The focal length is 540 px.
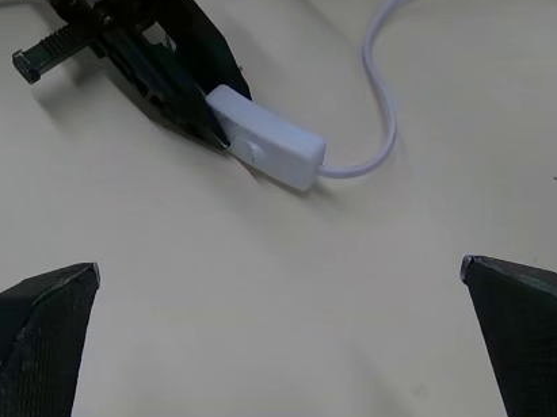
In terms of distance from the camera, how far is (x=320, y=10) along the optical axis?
32.1cm

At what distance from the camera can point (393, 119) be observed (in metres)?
0.285

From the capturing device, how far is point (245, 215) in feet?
0.785

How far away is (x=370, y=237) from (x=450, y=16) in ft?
0.571

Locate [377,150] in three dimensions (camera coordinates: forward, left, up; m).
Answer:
(0.274, -0.049, 0.028)

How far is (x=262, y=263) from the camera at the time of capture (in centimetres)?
22.9

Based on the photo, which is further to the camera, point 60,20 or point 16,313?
point 60,20

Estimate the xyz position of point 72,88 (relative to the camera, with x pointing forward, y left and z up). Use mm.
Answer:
(255, 101, 59)

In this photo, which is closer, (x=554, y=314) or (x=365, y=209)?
(x=554, y=314)

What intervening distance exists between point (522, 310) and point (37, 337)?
7.3cm

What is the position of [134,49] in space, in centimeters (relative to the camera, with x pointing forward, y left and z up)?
(22.8, 6.2, 6.9)

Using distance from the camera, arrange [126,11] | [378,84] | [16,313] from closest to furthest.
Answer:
1. [16,313]
2. [126,11]
3. [378,84]

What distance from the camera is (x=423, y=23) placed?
334 mm

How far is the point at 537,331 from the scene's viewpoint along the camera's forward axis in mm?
82

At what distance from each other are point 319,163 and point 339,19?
12.7cm

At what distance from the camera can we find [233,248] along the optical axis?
23.0 cm

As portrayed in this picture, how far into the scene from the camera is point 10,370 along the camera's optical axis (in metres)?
0.061

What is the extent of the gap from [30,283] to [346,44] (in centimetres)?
26.3

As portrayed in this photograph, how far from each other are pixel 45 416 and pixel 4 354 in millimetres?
16

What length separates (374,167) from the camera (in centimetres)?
26.7

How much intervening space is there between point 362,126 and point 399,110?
2.5 cm

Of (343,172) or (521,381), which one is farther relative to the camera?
(343,172)

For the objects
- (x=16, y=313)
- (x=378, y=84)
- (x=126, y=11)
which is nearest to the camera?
(x=16, y=313)
